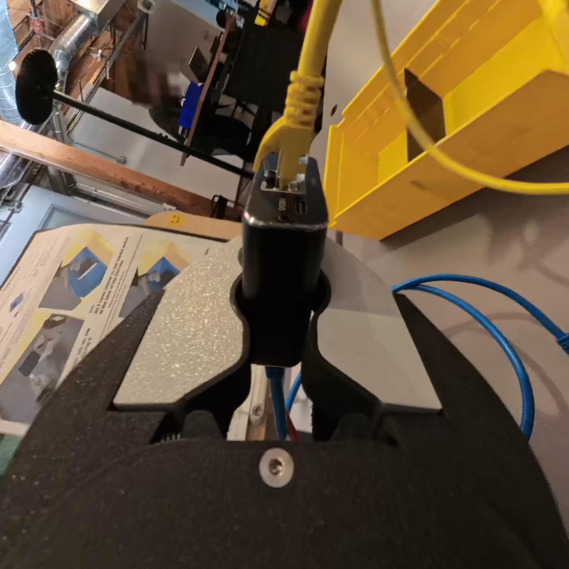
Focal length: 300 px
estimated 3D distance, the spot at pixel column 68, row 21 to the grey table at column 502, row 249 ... 614.6 cm.
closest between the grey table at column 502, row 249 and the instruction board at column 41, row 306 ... The grey table.
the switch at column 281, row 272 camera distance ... 8.1 cm.
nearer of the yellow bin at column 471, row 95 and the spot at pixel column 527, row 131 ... The spot at pixel column 527, row 131.
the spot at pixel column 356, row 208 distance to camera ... 37.4 cm.
